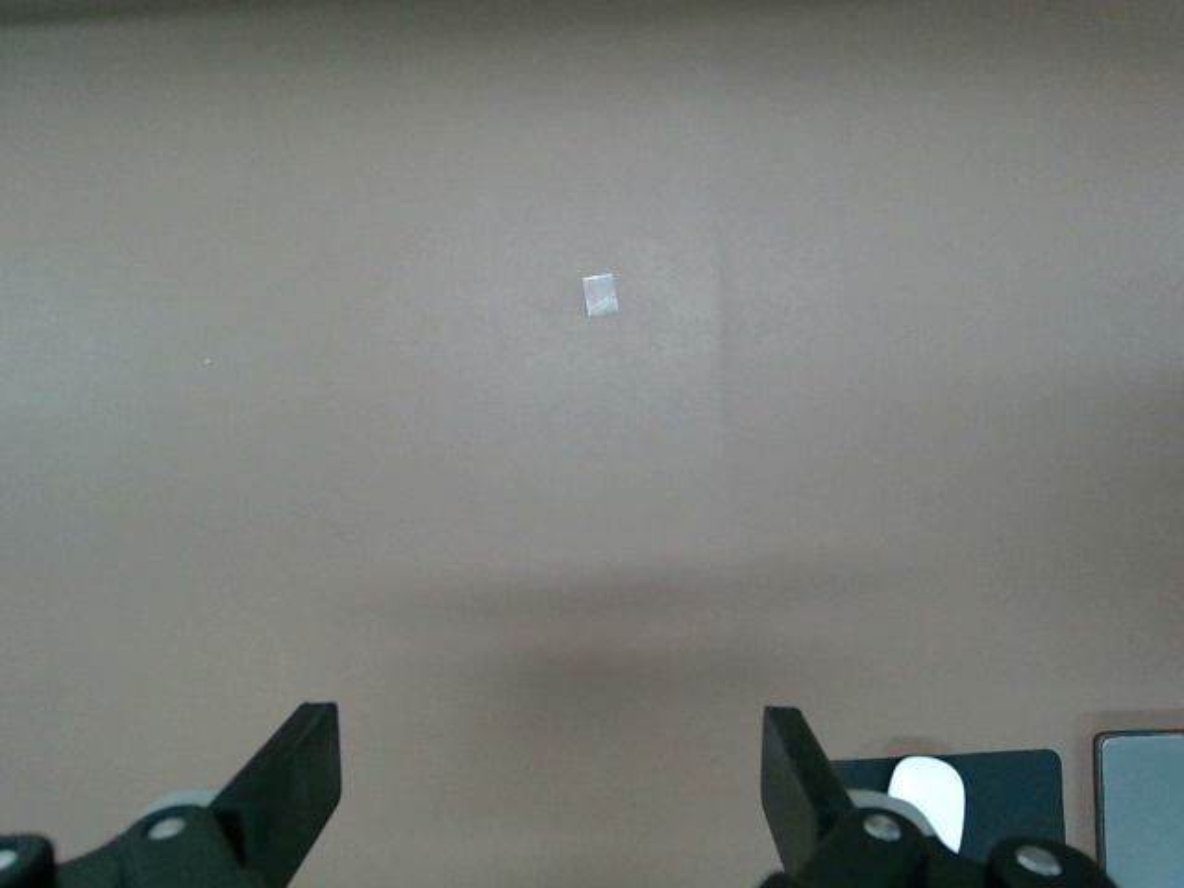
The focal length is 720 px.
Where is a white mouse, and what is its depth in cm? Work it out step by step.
Position in the image: (927, 781)
Endpoints: (900, 762), (964, 820)
Size in pixels = √((964 − 900)² + (820 − 762)²) = 86 px
Physical size ≈ 6.6 cm
Depth = focal length × physical size ÷ size in pixels = 720 × 6.6 ÷ 86 = 55.3 cm
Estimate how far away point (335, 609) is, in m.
0.58
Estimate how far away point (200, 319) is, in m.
0.58
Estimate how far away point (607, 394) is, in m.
0.56
